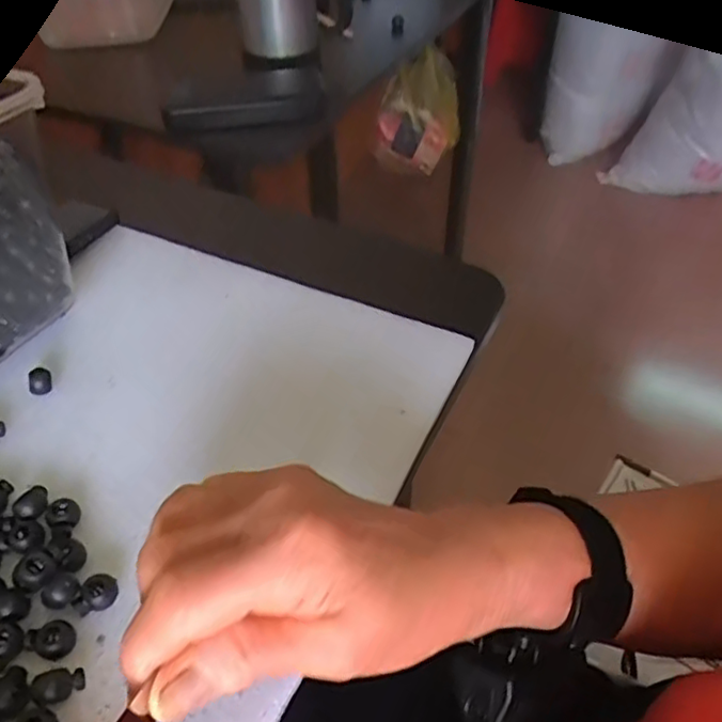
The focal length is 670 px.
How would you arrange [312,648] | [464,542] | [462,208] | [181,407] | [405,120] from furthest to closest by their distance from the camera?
[462,208] → [405,120] → [181,407] → [464,542] → [312,648]

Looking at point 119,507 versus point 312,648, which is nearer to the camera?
point 312,648

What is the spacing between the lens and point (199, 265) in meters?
0.466

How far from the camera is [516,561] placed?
0.263 metres

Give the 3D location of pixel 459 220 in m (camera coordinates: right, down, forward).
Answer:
(0.215, -0.306, 1.449)

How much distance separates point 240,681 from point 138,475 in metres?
0.155

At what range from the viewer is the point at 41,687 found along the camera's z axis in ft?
0.873

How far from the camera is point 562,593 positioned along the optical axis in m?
0.273

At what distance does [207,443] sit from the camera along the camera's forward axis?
365 mm

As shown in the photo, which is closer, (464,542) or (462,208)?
(464,542)

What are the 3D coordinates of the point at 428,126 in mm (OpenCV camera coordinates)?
(122, -421, 1197)

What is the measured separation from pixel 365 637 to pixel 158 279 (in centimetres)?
31.3

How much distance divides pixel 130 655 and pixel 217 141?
20.05 inches

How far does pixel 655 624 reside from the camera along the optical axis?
0.297m

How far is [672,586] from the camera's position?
11.64 inches

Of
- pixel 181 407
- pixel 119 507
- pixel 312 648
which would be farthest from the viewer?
pixel 181 407

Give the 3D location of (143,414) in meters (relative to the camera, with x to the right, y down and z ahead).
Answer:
(-0.122, 0.030, 0.373)

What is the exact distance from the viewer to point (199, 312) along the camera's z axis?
1.408 ft

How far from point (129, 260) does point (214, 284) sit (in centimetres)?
6.8

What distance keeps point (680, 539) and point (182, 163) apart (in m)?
0.531

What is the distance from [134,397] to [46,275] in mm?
90

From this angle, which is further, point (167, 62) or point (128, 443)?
point (167, 62)

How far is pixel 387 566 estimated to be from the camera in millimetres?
228
